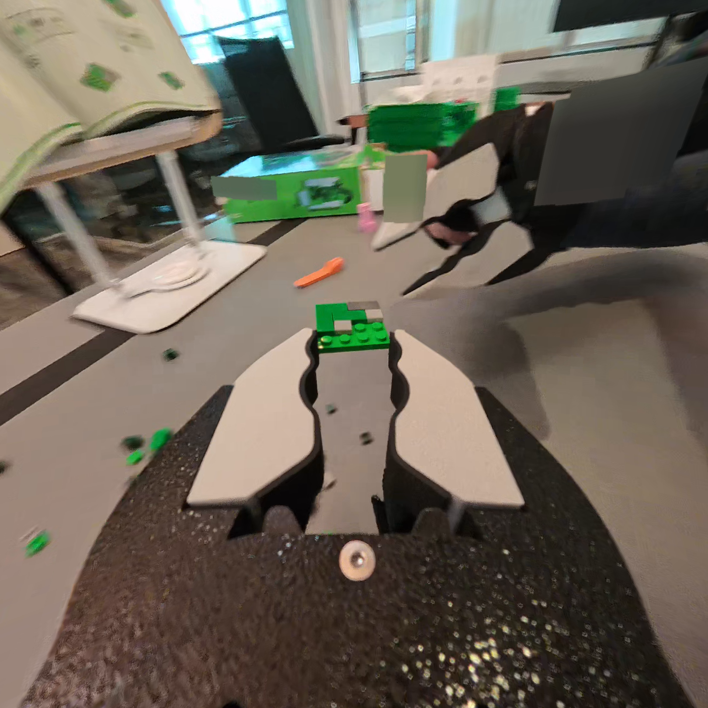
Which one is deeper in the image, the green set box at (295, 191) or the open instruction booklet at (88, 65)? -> The green set box.
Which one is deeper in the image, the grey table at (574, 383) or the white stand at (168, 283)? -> The white stand.
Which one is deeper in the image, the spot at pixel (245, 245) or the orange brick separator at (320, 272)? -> The spot at pixel (245, 245).
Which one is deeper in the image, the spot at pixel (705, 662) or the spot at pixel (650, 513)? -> The spot at pixel (650, 513).
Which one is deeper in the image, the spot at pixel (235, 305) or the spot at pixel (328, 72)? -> The spot at pixel (328, 72).
